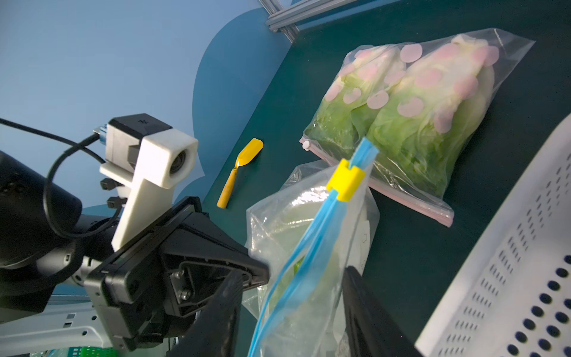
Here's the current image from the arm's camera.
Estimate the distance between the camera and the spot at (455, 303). 5.5 inches.
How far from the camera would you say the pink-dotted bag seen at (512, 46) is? 8.2 inches.
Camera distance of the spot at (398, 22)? 15.8 inches.
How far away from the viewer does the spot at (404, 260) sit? 9.5 inches.
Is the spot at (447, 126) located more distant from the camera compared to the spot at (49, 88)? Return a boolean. False
